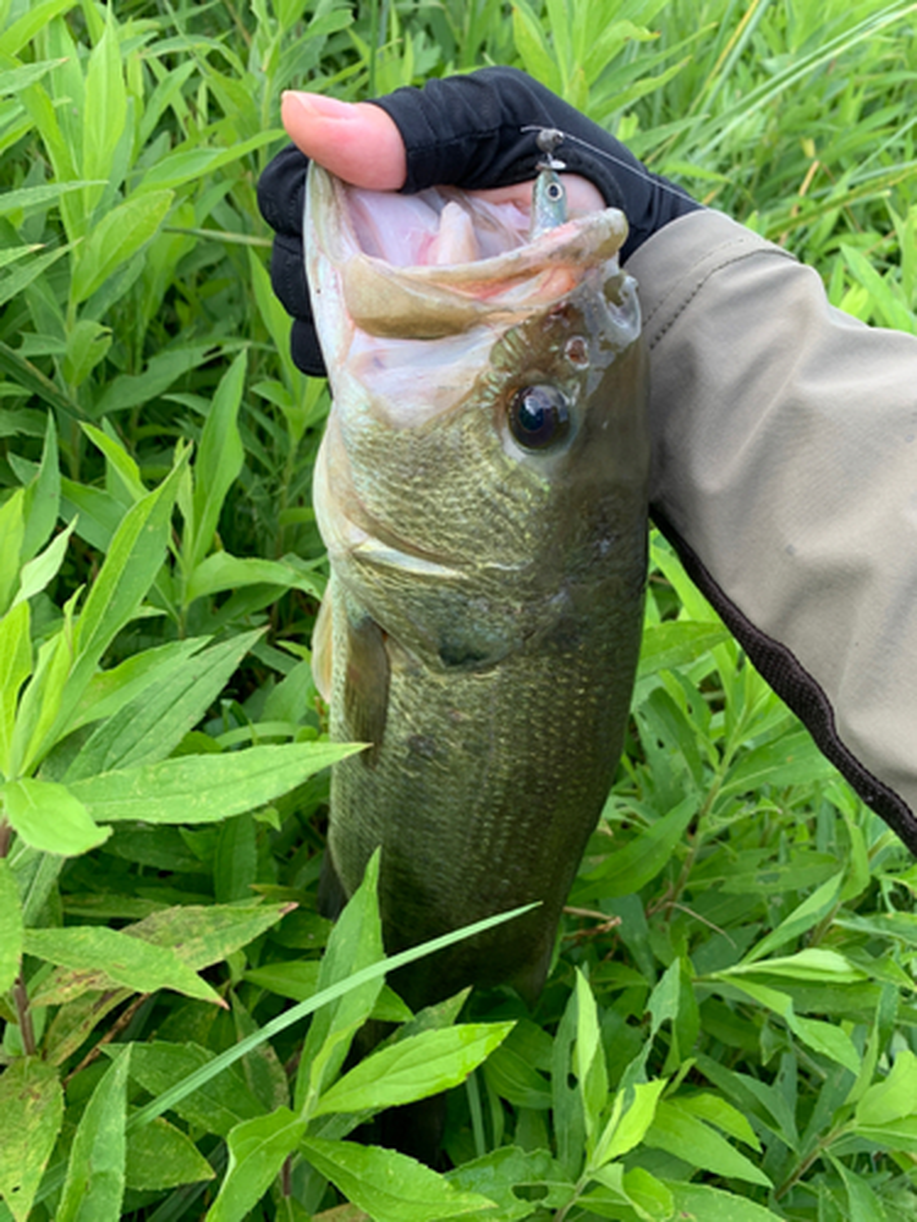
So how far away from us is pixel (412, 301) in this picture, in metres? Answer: 0.367 metres
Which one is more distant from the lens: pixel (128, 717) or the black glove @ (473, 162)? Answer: The black glove @ (473, 162)
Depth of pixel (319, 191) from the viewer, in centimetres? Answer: 39.5 centimetres
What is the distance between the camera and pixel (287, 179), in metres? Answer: 0.418 metres
